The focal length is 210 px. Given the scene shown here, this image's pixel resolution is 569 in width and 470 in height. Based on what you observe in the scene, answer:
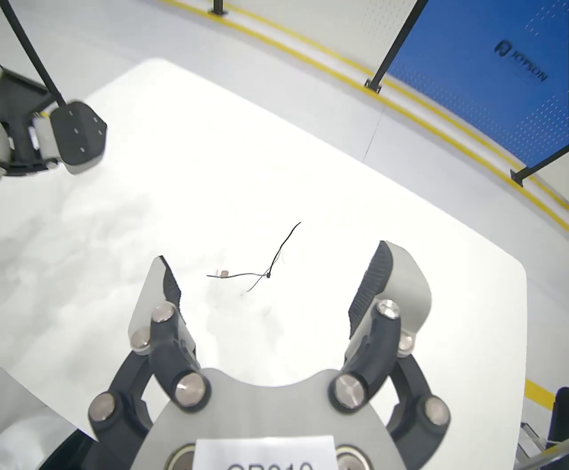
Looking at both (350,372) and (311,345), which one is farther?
(311,345)

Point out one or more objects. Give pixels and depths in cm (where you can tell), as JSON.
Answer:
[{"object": "thin black zip tie", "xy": [269, 270]}, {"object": "white table", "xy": [399, 214], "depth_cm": 43.6}]

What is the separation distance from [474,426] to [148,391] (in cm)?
47.8

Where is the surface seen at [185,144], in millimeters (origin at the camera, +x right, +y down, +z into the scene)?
(-174, -152, 396)

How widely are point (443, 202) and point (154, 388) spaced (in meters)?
1.798

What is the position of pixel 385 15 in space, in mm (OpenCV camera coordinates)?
(766, -1511, 1412)

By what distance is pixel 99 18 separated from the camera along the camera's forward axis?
1.467 m

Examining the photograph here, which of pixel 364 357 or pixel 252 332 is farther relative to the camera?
pixel 252 332

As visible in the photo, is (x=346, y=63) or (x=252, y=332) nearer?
(x=252, y=332)

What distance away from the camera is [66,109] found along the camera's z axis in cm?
17.0

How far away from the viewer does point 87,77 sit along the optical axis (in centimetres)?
121.0

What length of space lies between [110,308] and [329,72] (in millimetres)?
2120

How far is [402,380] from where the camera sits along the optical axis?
75mm

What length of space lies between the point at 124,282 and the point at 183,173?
0.632 ft

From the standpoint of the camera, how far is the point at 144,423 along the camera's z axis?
0.064 m

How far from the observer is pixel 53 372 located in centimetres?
22.9

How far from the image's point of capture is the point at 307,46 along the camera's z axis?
1787 mm

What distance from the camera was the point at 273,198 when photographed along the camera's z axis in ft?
1.271
